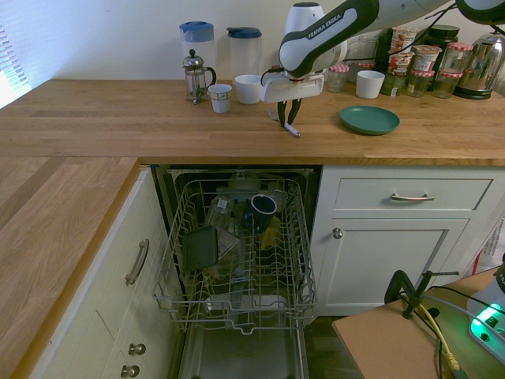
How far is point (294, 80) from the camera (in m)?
0.880
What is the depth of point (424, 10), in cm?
55.3
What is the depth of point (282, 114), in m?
0.968
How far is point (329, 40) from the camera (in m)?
0.636
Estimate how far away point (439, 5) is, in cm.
54.1
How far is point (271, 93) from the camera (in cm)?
89.0
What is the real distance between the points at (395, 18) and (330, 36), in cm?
12.1
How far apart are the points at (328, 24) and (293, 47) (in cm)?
9.6
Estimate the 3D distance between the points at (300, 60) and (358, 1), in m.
0.165
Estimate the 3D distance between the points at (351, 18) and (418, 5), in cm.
11.2
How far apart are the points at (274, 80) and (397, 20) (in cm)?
35.4
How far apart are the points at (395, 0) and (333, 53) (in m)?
0.197
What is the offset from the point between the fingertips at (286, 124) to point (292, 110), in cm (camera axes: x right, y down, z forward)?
1.7, -3.9, -3.0
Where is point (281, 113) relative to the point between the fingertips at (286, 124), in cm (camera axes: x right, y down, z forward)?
-2.0, -2.3, -5.3
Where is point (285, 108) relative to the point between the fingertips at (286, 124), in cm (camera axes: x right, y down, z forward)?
-0.9, -3.6, -5.9
